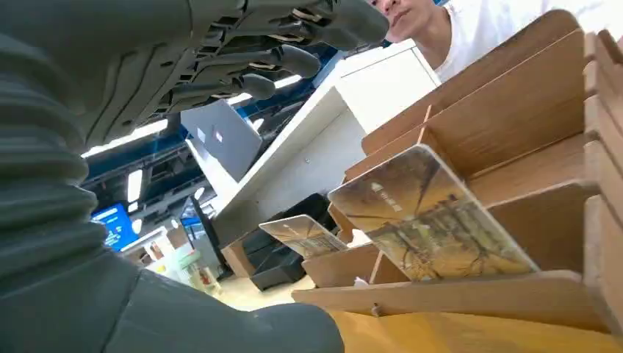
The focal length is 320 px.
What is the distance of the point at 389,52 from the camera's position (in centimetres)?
46.9

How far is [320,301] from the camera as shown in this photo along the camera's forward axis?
0.21 meters

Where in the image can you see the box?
(514, 110)

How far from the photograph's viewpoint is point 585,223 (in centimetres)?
9.4

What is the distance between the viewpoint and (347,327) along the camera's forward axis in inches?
7.81
